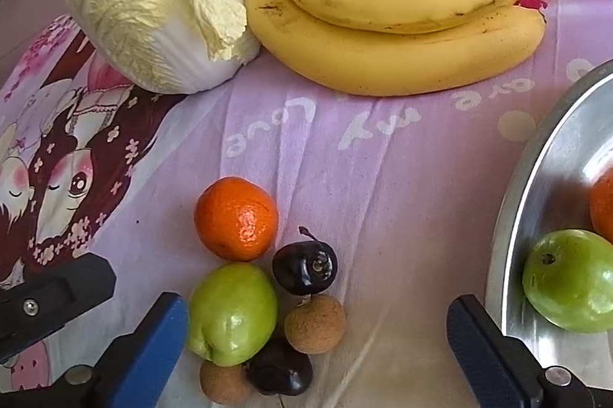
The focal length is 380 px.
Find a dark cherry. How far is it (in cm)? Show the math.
Position in the image: (305, 268)
Endpoints: (284, 288), (327, 244)
Span in pixels = √((327 − 284)² + (288 − 244)²) = 62 px
Physical span ≈ 2.6 cm
Depth = focal length × physical span ÷ span in pixels = 380 × 2.6 ÷ 62 = 15.9 cm
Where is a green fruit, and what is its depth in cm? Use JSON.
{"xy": [578, 279], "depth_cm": 10.1}
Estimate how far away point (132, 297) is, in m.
0.20
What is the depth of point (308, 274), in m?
0.15
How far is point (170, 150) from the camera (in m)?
0.23
